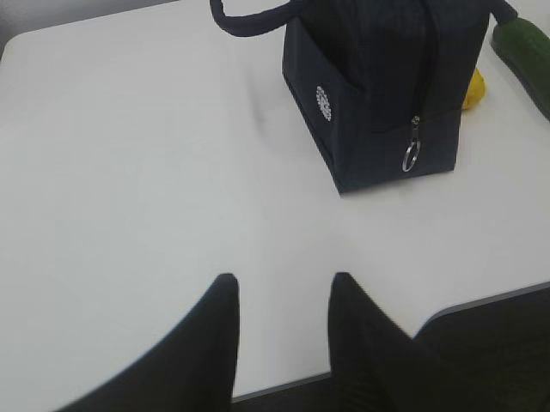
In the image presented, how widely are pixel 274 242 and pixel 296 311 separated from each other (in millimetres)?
70

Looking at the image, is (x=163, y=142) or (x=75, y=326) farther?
(x=163, y=142)

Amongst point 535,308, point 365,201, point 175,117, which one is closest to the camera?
point 535,308

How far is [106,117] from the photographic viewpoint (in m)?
0.53

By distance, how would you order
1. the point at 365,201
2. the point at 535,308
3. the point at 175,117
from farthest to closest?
the point at 175,117 > the point at 365,201 > the point at 535,308

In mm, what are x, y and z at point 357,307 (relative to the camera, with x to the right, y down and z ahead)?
(19, 26, 96)

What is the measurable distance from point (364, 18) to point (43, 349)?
1.209ft

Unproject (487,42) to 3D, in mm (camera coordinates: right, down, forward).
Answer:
(269, -190, 540)

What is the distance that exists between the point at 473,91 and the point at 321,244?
240mm

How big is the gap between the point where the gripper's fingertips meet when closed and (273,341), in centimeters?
24.2

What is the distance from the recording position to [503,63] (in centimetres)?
51.5

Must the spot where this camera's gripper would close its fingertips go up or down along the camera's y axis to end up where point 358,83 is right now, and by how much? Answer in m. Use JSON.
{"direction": "up", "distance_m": 0.119}

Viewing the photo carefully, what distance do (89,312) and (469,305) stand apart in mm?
324

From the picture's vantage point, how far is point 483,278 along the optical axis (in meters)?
0.36

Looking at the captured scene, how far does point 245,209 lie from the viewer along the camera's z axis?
42.7cm

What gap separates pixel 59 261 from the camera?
413 millimetres

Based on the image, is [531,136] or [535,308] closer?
[535,308]

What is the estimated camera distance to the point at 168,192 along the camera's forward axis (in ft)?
1.48

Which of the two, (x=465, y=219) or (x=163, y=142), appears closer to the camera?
(x=465, y=219)

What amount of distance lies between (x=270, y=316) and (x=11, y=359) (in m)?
0.22

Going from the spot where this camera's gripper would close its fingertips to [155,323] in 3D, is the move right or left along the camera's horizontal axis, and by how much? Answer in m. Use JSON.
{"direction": "left", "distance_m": 0.105}

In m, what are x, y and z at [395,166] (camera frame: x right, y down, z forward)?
(0.112, -0.024, 0.393)

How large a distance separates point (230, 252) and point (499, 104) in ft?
1.11

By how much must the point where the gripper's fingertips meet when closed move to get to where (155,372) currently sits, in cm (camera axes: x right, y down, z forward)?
(-2.3, -0.5, -4.8)

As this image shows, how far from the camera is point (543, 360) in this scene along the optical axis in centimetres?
31.8

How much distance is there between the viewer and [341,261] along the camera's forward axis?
15.04 inches

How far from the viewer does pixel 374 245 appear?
0.39 m
